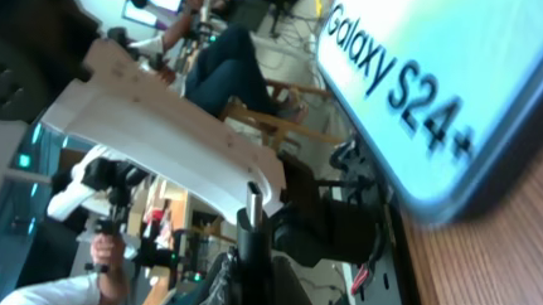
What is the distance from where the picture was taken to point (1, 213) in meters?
4.32

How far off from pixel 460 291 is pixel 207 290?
1.130 ft

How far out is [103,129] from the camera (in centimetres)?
28.4

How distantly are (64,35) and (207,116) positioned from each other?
0.12 meters

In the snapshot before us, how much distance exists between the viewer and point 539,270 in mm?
301

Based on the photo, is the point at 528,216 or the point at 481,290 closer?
the point at 528,216

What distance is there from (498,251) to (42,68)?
1.168 ft

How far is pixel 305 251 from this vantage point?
1.278 ft

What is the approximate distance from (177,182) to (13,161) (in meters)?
4.97

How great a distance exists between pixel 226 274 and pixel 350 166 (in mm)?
462

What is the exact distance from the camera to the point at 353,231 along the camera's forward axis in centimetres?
41.3

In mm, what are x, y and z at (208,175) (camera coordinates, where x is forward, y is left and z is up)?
(326, 50, -18)

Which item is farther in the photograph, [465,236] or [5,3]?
[465,236]

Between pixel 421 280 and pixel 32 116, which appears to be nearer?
pixel 32 116

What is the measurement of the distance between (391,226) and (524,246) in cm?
13.5

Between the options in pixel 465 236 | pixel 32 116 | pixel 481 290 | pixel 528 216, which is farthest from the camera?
pixel 465 236

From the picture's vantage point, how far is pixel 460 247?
1.212 feet

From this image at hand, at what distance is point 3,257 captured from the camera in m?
4.26

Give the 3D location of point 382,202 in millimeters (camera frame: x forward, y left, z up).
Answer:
(456, -122, -54)

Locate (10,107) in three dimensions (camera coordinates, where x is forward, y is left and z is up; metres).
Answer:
(0.243, 0.159, 0.027)

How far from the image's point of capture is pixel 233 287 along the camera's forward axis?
0.08 meters

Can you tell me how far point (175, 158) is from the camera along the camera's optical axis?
0.31 meters

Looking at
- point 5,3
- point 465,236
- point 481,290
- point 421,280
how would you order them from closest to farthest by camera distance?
point 5,3 < point 481,290 < point 465,236 < point 421,280
